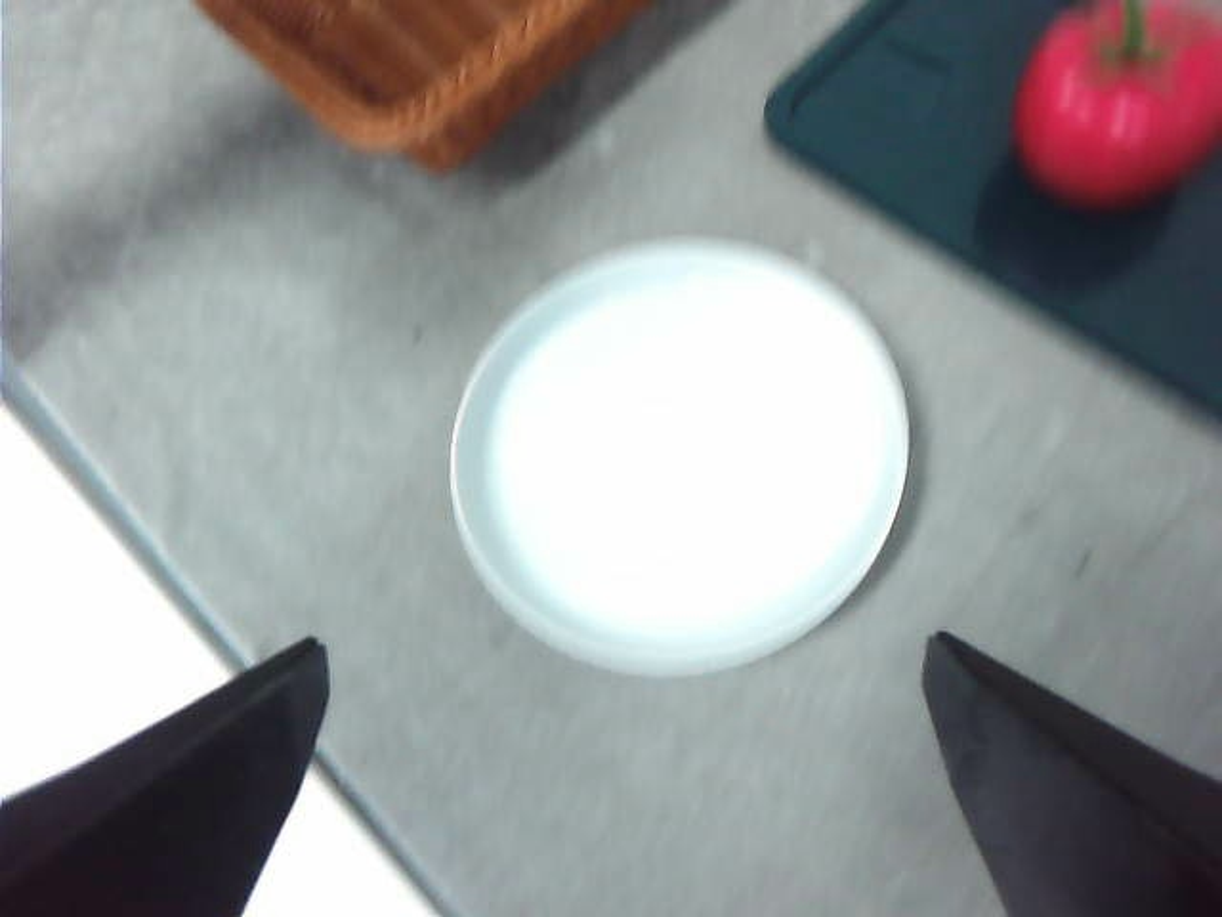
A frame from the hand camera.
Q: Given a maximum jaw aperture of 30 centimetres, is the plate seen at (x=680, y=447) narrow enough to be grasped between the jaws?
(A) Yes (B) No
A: A
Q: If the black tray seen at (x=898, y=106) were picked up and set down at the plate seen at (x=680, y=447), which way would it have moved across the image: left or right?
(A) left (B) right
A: A
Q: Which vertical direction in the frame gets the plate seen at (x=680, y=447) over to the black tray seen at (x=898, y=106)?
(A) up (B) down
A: A
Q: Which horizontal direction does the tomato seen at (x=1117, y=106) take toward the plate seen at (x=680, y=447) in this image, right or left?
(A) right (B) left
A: B
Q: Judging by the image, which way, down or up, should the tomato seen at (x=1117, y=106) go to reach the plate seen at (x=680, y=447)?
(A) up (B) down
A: B
